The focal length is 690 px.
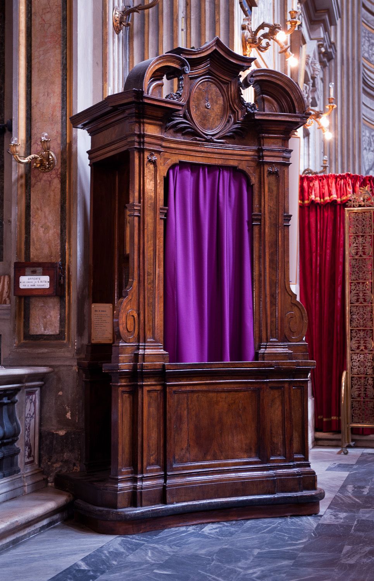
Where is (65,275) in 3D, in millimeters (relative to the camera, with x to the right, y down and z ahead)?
(-892, -107, 5023)

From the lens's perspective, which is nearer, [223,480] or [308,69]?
[223,480]

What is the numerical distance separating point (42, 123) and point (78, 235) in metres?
0.90

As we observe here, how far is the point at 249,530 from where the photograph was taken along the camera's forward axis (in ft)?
13.8

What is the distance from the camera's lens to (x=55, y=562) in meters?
3.62

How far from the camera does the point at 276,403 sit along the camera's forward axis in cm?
475

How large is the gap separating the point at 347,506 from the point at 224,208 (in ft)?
7.40

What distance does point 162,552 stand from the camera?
379cm

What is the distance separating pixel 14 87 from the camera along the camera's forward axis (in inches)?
203

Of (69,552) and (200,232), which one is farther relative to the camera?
(200,232)

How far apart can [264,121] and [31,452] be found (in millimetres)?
2844

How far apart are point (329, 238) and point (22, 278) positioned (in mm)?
3909

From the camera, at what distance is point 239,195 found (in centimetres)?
490

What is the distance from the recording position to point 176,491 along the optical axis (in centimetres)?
436

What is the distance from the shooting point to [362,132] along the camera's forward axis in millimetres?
14953

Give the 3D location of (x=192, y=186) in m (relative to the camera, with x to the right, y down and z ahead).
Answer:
(0.04, -0.73, 4.76)

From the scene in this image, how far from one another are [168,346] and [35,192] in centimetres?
156

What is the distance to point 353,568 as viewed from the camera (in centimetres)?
352

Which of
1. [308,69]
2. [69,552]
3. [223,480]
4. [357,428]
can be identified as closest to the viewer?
[69,552]

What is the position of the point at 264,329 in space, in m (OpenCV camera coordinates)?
(0.54, 0.27, 4.82)

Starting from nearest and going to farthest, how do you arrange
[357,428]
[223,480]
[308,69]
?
[223,480], [357,428], [308,69]

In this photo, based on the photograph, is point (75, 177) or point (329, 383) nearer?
point (75, 177)

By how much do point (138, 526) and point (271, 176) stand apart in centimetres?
253
